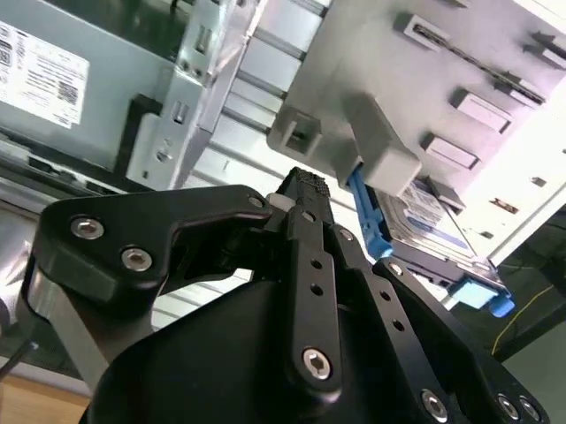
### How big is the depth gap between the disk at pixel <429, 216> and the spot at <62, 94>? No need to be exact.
~10 centimeters

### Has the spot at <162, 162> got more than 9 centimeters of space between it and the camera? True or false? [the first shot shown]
true

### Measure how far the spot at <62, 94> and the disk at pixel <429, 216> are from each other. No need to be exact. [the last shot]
~27 centimeters

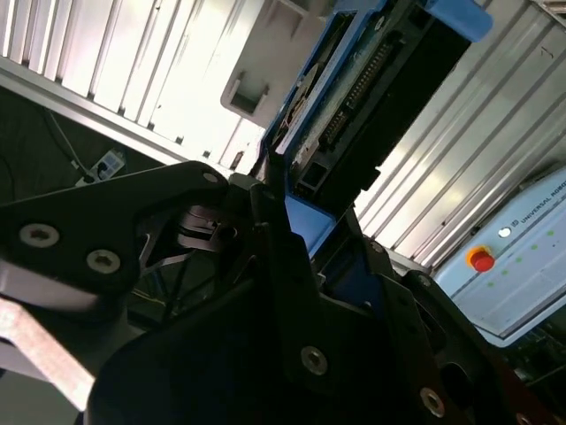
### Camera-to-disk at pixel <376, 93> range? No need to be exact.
~11 centimeters

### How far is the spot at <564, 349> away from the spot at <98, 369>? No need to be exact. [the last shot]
~234 centimeters

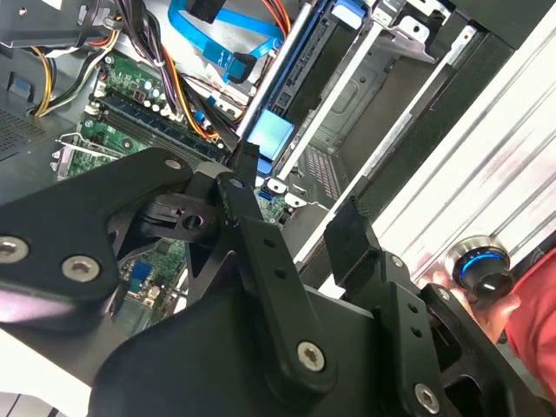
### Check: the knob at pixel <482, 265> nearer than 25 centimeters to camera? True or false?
false

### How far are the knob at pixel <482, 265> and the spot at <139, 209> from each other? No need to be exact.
~42 centimeters

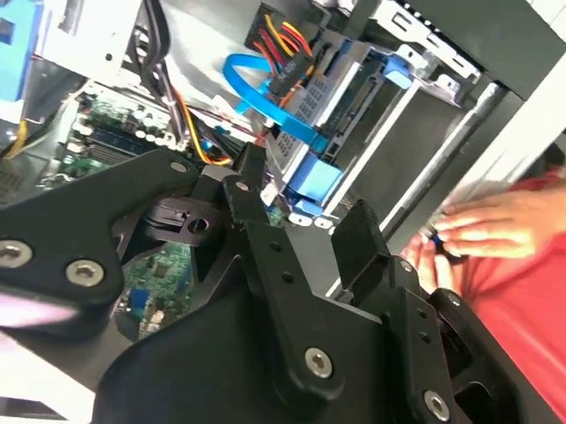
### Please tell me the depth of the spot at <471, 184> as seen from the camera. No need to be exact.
~49 centimeters

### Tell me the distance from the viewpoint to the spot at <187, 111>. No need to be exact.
~28 centimeters

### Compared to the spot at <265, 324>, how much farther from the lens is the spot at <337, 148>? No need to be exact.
~16 centimeters

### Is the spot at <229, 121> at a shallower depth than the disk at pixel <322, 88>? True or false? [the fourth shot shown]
false

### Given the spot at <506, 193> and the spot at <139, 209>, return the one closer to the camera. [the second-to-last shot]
the spot at <139, 209>

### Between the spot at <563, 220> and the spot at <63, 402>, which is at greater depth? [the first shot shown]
the spot at <563, 220>

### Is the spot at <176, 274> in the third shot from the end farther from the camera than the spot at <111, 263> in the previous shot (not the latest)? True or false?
true

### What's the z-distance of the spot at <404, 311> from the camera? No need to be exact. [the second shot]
~9 centimeters

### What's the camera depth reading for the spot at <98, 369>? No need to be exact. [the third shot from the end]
~6 centimeters

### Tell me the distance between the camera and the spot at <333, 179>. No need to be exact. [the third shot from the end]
~12 centimeters

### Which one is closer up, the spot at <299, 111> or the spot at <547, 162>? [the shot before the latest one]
the spot at <299, 111>

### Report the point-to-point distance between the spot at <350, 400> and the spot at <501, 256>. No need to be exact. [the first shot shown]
~45 centimeters

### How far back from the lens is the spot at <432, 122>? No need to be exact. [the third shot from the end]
~45 centimeters

